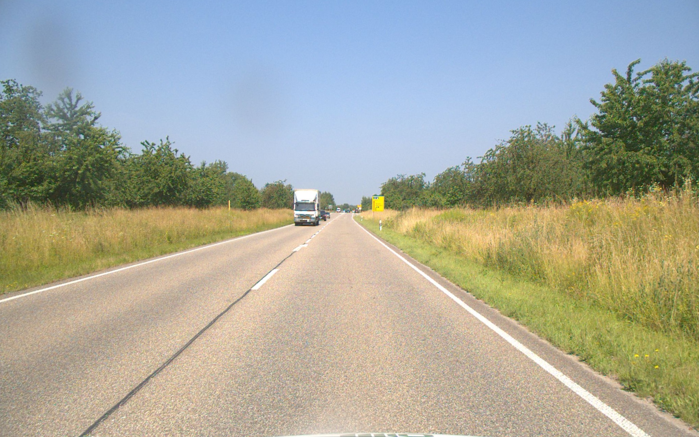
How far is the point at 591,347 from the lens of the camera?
6.42 m

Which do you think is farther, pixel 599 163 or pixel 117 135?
pixel 117 135

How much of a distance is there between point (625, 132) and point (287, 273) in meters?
20.6

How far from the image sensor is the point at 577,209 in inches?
676

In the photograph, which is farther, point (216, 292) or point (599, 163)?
point (599, 163)

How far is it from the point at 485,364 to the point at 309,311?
3.68 metres

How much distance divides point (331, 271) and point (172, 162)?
5232 cm

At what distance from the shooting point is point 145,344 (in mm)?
6830

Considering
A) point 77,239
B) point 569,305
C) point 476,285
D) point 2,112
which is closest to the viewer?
point 569,305

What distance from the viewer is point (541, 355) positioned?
6.45 metres

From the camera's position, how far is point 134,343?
22.7ft

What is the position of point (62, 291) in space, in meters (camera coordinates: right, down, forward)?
(-5.36, 1.29, 11.05)

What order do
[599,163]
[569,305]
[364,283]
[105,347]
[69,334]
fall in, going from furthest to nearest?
[599,163]
[364,283]
[569,305]
[69,334]
[105,347]

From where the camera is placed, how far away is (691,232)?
10.8 meters

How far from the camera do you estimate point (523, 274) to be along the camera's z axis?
1472 centimetres

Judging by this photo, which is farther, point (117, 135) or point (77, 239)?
point (117, 135)

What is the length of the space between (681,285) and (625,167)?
2108 centimetres

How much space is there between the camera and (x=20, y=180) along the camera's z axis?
36.7 meters

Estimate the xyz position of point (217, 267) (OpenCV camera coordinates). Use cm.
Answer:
(-355, 126, 1590)

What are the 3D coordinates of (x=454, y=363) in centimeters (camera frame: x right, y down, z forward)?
(111, 146, 620)

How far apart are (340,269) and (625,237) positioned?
712 cm

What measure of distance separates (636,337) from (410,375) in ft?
10.6

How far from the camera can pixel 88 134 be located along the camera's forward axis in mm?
37952
